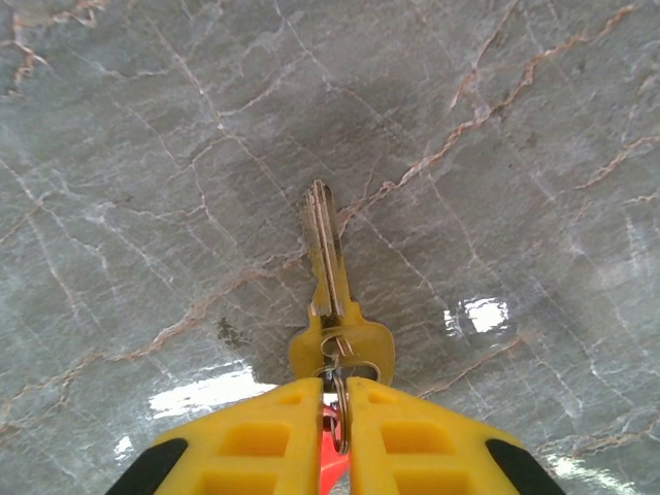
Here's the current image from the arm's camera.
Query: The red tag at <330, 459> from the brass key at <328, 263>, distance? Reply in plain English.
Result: The Euclidean distance from the red tag at <330, 459> to the brass key at <328, 263> measures 5.3 cm.
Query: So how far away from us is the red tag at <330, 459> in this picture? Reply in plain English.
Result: The picture puts the red tag at <330, 459> at a depth of 10.4 cm.
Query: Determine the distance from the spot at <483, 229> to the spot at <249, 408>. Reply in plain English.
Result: Taking depth into account, the spot at <483, 229> and the spot at <249, 408> are 6.1 cm apart.
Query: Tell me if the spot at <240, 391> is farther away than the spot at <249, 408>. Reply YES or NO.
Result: YES
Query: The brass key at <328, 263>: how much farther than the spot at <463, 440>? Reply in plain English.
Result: The extra depth of the brass key at <328, 263> over the spot at <463, 440> is 2.7 cm.
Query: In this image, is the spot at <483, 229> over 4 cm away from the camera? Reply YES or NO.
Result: YES
